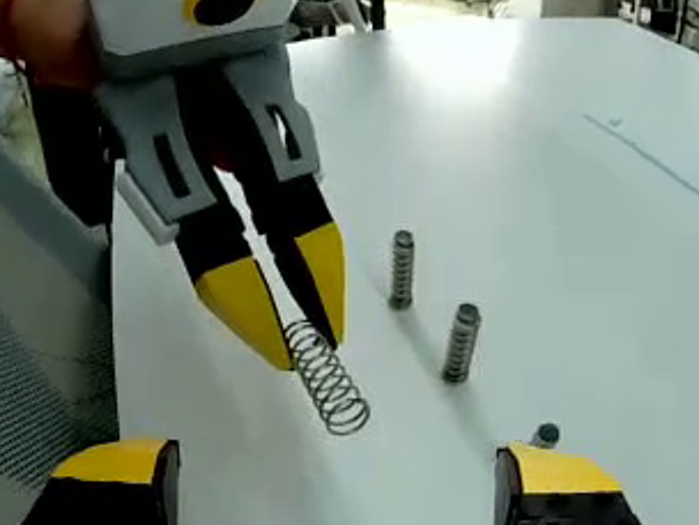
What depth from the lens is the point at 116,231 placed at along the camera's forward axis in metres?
0.405

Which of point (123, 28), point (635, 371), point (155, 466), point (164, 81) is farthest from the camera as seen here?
point (635, 371)

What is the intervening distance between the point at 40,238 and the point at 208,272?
9.86 inches

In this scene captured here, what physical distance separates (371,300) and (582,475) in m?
0.255

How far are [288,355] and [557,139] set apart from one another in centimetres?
45.3

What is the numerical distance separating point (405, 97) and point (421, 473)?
477 millimetres

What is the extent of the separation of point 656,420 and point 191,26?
323 millimetres

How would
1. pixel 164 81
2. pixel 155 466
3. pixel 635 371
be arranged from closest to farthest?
pixel 155 466 < pixel 164 81 < pixel 635 371

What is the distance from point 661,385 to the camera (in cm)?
26.8

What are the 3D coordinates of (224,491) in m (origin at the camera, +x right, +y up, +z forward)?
(-0.065, -0.124, 0.236)

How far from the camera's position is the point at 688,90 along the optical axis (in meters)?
0.648

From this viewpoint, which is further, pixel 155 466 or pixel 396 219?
pixel 396 219

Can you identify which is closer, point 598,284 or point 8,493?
point 8,493

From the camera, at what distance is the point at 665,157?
0.479m

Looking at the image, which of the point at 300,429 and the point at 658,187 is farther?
the point at 658,187

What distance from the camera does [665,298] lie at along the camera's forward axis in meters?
0.325

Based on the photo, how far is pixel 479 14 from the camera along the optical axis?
149.40 inches

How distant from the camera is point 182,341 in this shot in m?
0.313

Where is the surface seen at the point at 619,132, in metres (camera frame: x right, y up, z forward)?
(0.338, 0.153, 0.526)

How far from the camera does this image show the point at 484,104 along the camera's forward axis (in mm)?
581

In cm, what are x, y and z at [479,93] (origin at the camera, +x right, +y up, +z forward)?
(17.6, 22.2, 60.9)

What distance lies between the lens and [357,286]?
1.152 feet

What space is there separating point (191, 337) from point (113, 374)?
0.081 m
